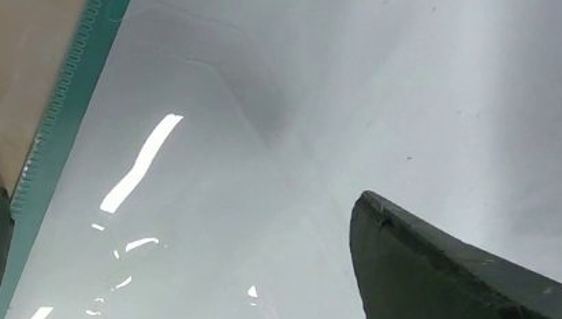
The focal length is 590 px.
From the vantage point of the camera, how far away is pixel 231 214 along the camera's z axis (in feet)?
0.592

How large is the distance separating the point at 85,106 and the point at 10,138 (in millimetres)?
20

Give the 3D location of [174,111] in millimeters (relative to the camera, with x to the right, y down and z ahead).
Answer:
(-28, -13, 154)

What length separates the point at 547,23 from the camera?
0.203 m

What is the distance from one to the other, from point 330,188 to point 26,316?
0.100 metres

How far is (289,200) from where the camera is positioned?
18.9 cm

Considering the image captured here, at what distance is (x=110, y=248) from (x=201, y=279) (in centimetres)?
3.5

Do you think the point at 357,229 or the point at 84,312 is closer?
the point at 357,229

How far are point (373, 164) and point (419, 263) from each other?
3.44 inches

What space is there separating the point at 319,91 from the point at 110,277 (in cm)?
8.2

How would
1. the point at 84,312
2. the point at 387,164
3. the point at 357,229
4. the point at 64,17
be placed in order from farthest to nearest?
the point at 387,164 → the point at 84,312 → the point at 357,229 → the point at 64,17

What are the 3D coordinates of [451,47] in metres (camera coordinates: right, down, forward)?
(0.050, -0.034, 0.188)

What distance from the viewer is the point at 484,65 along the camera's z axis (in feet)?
0.653

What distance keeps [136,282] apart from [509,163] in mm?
140

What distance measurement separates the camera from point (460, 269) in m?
0.101

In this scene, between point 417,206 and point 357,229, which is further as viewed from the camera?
point 417,206

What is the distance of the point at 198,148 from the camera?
0.535 feet

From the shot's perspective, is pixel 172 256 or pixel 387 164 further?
pixel 387 164

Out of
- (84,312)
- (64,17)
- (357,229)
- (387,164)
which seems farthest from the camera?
(387,164)

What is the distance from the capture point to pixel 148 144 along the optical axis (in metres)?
0.155

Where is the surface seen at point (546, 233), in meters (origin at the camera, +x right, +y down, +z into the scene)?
(0.103, 0.029, 0.258)

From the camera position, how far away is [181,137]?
0.159 metres

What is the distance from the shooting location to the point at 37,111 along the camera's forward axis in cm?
13.5
